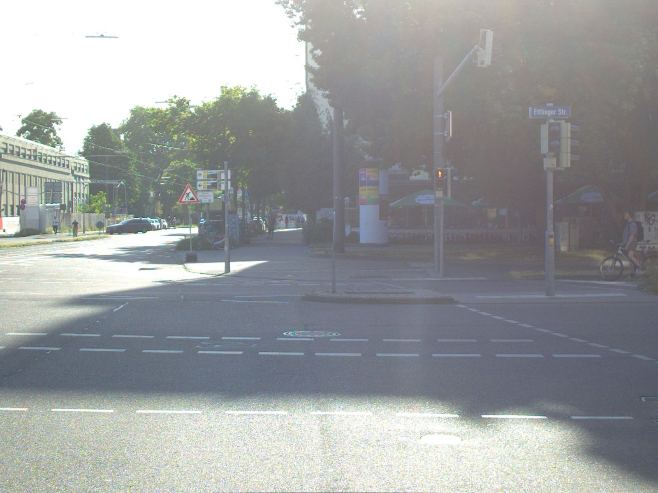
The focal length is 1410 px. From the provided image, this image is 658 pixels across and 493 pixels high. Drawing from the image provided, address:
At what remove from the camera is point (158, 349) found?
1676 centimetres

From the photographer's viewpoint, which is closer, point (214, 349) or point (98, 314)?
point (214, 349)

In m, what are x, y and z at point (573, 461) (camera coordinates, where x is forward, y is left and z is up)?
(9.54, -1.66, -1.44)

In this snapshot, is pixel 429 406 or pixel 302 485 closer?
pixel 302 485

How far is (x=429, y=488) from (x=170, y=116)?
7115 cm

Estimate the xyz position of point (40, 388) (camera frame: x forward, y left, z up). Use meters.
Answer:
(12.93, 2.65, -1.29)

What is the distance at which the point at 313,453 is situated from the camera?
9.53 m

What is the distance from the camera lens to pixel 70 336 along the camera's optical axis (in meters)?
18.1

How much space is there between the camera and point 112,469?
29.2 ft

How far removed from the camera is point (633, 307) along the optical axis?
23.4m

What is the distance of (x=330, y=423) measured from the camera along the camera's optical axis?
11086 mm

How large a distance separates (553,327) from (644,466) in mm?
10718

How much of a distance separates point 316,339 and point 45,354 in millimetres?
3853

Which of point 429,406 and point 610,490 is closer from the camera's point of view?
point 610,490

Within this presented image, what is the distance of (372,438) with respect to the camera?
10.3 m

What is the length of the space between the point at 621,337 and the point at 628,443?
338 inches

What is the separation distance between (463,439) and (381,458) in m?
1.22

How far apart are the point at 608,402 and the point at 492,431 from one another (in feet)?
7.42

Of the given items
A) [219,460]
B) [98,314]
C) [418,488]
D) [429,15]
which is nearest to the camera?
[418,488]

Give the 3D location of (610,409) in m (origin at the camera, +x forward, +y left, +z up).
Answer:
(12.09, -2.41, -1.39)

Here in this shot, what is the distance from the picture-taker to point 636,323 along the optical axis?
20.5m

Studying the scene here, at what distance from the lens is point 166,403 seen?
39.6 ft

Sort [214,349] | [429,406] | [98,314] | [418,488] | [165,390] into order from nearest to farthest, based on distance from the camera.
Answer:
[418,488]
[429,406]
[165,390]
[214,349]
[98,314]
